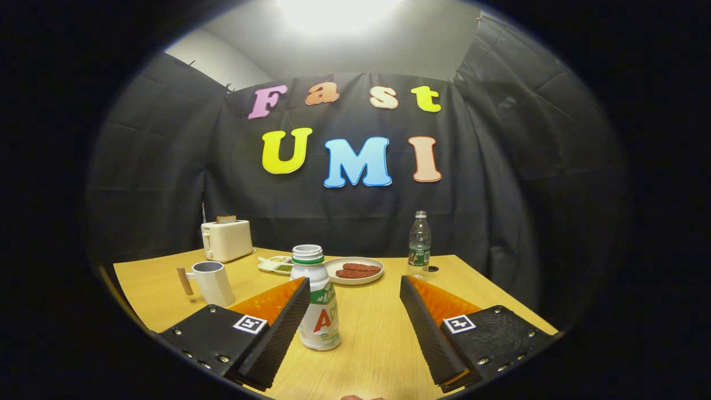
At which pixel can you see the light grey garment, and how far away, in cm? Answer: Not in frame
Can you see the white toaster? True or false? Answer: True
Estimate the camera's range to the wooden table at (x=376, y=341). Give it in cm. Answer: Approx. 20.3 cm
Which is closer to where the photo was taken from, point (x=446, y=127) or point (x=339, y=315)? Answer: Point (x=339, y=315)
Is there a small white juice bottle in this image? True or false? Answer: True
